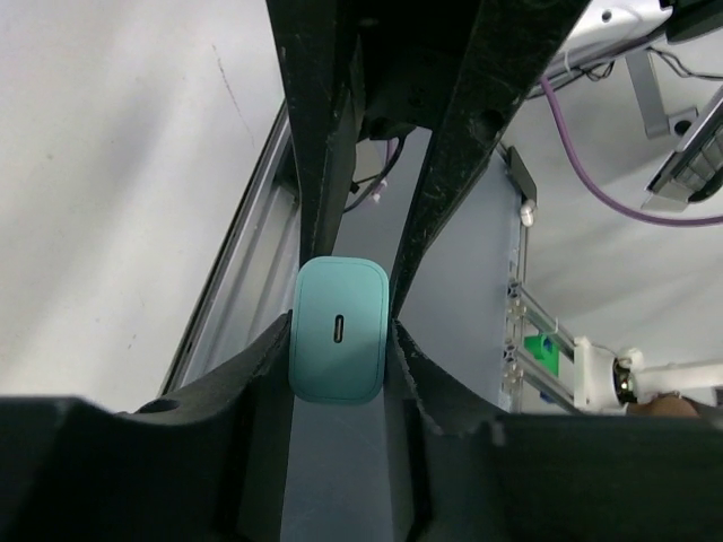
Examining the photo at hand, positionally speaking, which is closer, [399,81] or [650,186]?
[399,81]

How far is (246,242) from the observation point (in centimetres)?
40.8

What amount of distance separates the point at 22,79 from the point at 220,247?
0.180 metres

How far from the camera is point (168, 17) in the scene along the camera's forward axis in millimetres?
388

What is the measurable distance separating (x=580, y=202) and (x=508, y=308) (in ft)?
1.642

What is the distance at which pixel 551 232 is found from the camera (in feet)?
4.061

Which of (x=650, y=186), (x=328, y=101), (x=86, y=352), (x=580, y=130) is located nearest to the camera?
(x=328, y=101)

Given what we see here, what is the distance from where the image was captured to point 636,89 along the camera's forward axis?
65.2cm

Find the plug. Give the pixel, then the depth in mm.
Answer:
[339,330], 129 mm

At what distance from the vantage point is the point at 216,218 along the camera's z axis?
1.281 feet

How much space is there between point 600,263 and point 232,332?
4.127 feet

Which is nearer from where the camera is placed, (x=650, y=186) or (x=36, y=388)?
(x=36, y=388)

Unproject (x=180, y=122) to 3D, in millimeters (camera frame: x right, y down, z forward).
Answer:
(-155, -131, 379)

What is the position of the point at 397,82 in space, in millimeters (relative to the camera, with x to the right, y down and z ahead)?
(12, -64, 148)

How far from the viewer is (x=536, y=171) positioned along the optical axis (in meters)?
0.992

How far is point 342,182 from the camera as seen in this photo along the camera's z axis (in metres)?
0.151

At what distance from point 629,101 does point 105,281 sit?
0.879m

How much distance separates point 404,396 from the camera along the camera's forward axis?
0.081m
